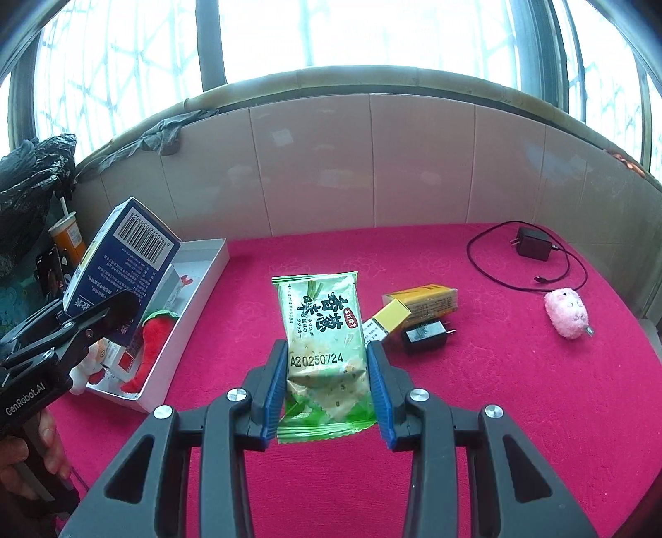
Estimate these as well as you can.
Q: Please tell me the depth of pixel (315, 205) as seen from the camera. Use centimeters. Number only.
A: 45.0
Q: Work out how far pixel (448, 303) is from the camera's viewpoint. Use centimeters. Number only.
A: 25.5
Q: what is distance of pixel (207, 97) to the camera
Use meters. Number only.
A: 0.337
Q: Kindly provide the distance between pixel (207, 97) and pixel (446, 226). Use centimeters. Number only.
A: 51.9
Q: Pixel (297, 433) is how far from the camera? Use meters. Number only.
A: 0.097
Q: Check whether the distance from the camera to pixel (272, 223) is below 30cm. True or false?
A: false
